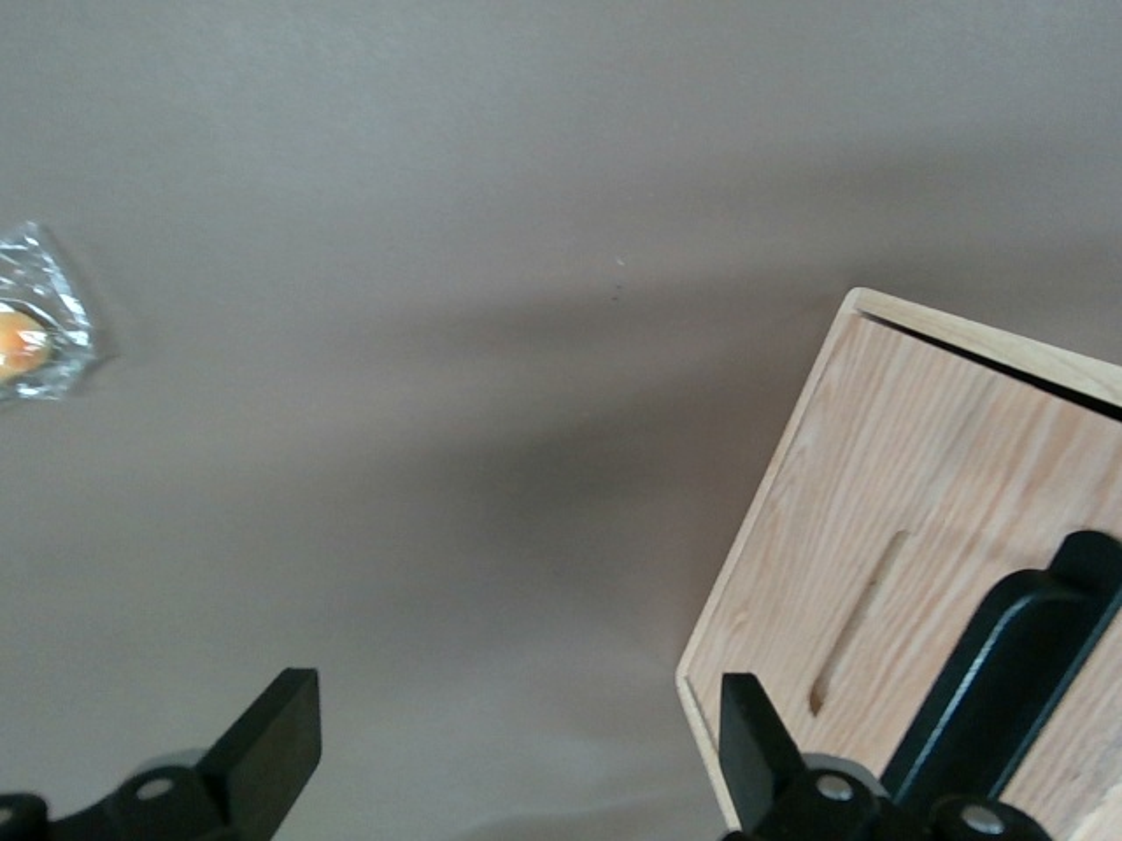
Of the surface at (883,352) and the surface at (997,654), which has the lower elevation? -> the surface at (883,352)
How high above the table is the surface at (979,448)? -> 16.9 centimetres
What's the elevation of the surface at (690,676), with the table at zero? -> 2.6 centimetres
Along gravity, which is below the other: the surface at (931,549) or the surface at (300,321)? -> the surface at (300,321)
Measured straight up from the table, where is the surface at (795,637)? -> 11.2 centimetres
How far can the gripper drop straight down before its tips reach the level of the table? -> 29.3 centimetres
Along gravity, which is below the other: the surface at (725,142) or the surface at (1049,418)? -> the surface at (725,142)
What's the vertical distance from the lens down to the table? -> 42.7 centimetres
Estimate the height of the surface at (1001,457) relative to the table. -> 18.3 centimetres
